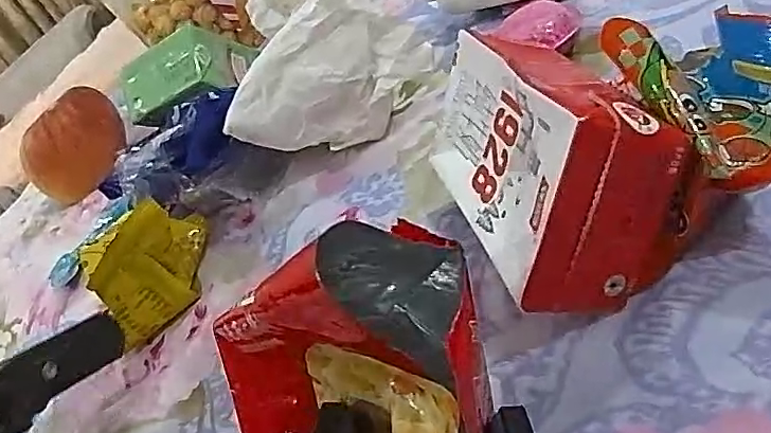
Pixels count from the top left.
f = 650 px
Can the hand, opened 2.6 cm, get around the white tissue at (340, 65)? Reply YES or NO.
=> NO
